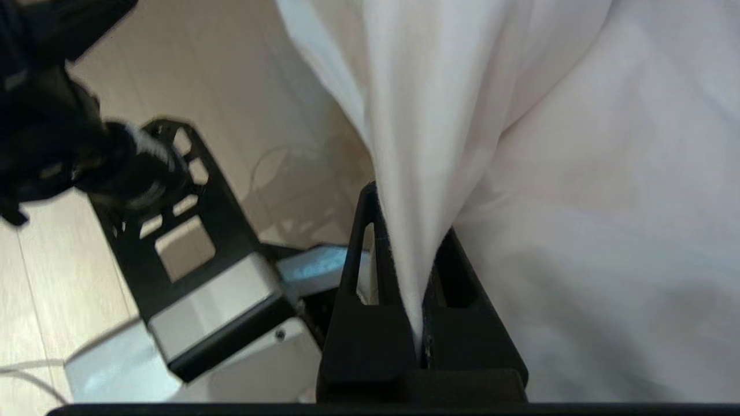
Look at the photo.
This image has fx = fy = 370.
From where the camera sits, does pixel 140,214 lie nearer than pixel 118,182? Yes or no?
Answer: No.
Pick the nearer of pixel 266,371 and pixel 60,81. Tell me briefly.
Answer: Pixel 60,81.
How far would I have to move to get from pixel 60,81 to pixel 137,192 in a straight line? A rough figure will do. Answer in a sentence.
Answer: I get 174 millimetres.
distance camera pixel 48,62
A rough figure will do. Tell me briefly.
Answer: Roughly 268 millimetres from the viewpoint.
